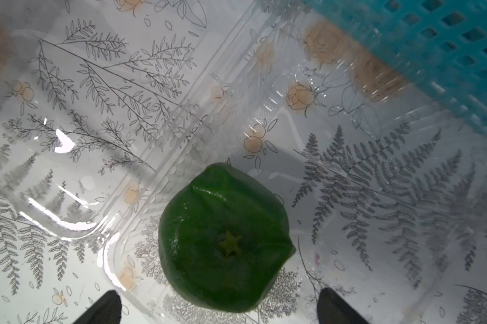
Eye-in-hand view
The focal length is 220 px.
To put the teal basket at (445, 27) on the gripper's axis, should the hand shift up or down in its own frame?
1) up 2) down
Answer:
1
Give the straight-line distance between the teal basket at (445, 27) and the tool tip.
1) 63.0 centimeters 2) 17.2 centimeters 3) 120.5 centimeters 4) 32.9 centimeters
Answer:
2
